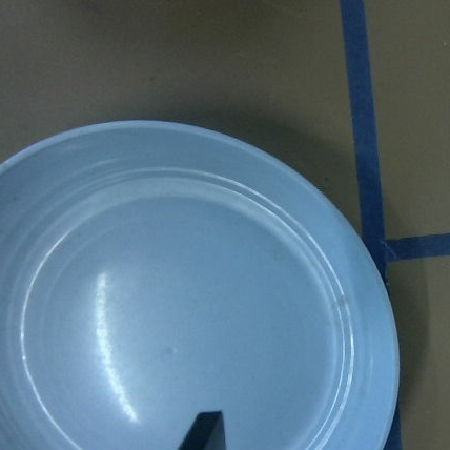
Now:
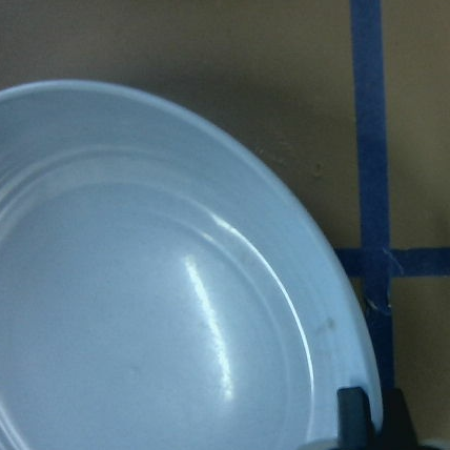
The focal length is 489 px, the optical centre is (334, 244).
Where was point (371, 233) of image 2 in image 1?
[370, 229]
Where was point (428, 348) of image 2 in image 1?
[418, 314]
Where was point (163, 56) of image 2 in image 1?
[194, 97]
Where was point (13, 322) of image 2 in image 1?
[63, 327]
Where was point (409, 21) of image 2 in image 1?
[390, 67]
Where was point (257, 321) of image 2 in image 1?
[282, 305]
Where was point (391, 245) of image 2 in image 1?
[386, 237]
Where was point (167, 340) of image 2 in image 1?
[206, 328]
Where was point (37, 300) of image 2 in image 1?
[86, 306]
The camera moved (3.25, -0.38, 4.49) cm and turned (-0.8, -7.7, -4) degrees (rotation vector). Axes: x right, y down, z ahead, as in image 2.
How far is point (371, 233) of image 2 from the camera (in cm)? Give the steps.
Match in image 1: (370, 229)
Lens distortion: small
Corrected for the turn = (370, 229) rotated by (0.8, 7.7, 4) degrees = (438, 227)
Disparity in x = 438 − 371 = 67 px
Pixels from centre = 438 − 334 = 104 px
Depth = (focal length × move right − pixels from centre × move ahead) / disparity = (489 × 3.25 − 104 × 4.49) / 67 = (1589.25 − 466.96) / 67 = 1122.29 / 67 = 16.8 cm
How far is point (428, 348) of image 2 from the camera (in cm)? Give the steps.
Match in image 1: (418, 314)
Lens distortion: small
Corrected for the turn = (418, 314) rotated by (0.8, 7.7, 4) degrees = (482, 317)
Disparity in x = 482 − 428 = 54 px
Pixels from centre = 482 − 334 = 148 px
Depth = (focal length × move right − pixels from centre × move ahead) / disparity = (489 × 3.25 − 148 × 4.49) / 54 = (1589.25 − 664.52) / 54 = 924.73 / 54 = 17.1 cm
